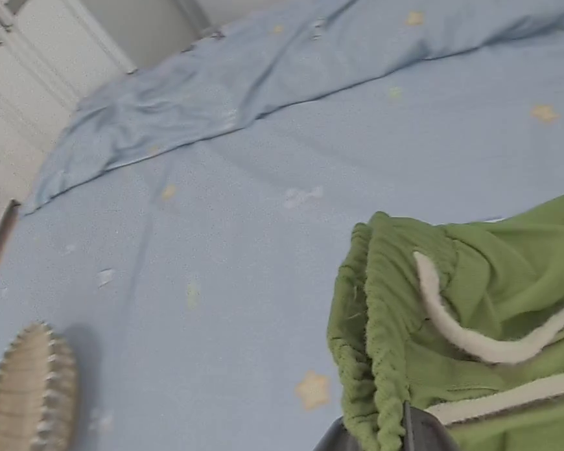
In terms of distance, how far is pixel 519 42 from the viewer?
1.339ft

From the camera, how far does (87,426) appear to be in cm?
44.0

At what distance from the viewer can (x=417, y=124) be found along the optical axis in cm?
41.7

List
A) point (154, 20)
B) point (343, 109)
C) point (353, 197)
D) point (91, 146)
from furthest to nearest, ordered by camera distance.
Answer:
1. point (154, 20)
2. point (91, 146)
3. point (343, 109)
4. point (353, 197)

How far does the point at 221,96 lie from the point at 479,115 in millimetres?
467

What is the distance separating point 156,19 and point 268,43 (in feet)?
3.198

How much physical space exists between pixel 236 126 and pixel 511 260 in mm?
552

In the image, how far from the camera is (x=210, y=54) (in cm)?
79.1

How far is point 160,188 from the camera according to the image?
0.648 metres

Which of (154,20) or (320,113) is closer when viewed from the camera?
(320,113)

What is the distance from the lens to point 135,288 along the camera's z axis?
1.745ft

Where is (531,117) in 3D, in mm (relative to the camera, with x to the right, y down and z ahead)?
(302, -143, 332)

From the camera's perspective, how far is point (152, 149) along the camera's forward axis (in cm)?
74.6

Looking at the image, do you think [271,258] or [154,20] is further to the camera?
[154,20]

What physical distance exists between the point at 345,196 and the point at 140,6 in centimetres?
135.6

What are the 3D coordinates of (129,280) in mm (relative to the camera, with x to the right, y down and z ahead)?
(-253, 86, 549)

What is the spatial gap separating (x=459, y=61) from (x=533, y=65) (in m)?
0.116

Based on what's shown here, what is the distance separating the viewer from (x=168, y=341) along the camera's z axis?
0.437 m

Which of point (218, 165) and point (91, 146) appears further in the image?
point (91, 146)

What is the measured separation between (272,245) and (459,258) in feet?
0.987

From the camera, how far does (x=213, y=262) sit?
46.8 centimetres

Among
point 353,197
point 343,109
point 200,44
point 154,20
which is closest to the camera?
point 353,197

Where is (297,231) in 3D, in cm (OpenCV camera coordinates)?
(1.9, 0.7, 42.0)
